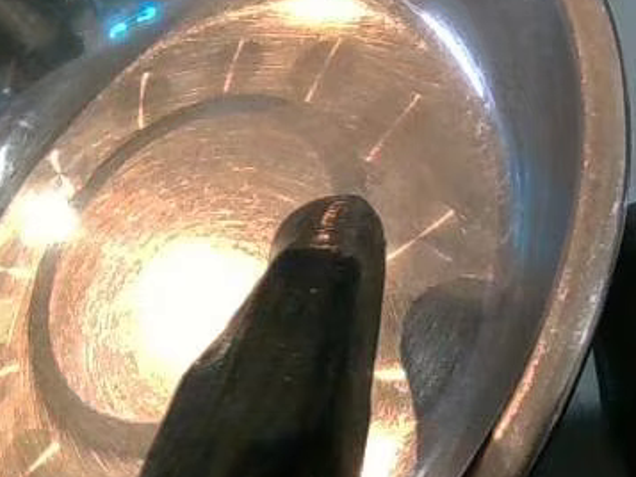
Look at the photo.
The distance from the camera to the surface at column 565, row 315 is 3 inches.
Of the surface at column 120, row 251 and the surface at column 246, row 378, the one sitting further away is the surface at column 120, row 251.
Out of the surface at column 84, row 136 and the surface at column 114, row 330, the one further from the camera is the surface at column 84, row 136.
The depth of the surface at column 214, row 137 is 6 inches.
